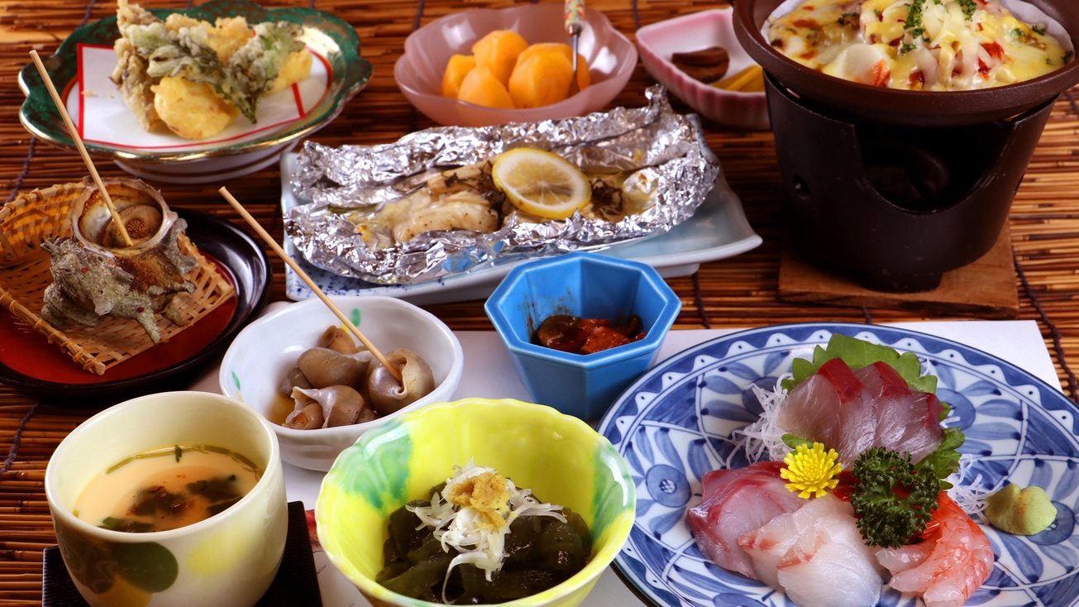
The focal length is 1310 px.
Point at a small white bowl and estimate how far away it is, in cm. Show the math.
Position in the image: (303, 332)
Endpoints: (222, 387), (455, 337)
Size in the image = √((455 − 222)² + (387 − 337)²) = 238 px
Actual size ≈ 10.1 cm
Distance = focal length × actual size ÷ size in the image = 1310 × 10.1 ÷ 238 = 55.6 cm
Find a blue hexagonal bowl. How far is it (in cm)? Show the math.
Position in the image: (580, 300)
Endpoints: (505, 343), (680, 303)
Size in the image = √((680 − 505)² + (343 − 303)²) = 180 px
Actual size ≈ 7.7 cm
Distance = focal length × actual size ÷ size in the image = 1310 × 7.7 ÷ 180 = 56.0 cm
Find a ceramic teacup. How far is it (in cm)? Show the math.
Position in the image: (186, 550)
Endpoints: (45, 480), (285, 532)
Size in the image = √((285 − 45)² + (532 − 480)²) = 246 px
Actual size ≈ 8.2 cm
Distance = focal length × actual size ÷ size in the image = 1310 × 8.2 ÷ 246 = 43.7 cm
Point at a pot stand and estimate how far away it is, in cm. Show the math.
Position in the image: (897, 189)
Endpoints: (782, 183), (1014, 196)
Size in the image = √((1014 − 782)² + (196 − 183)²) = 232 px
Actual size ≈ 10.4 cm
Distance = focal length × actual size ÷ size in the image = 1310 × 10.4 ÷ 232 = 58.7 cm
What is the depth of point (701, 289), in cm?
64.2
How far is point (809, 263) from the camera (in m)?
0.641
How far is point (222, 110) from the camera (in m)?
0.714
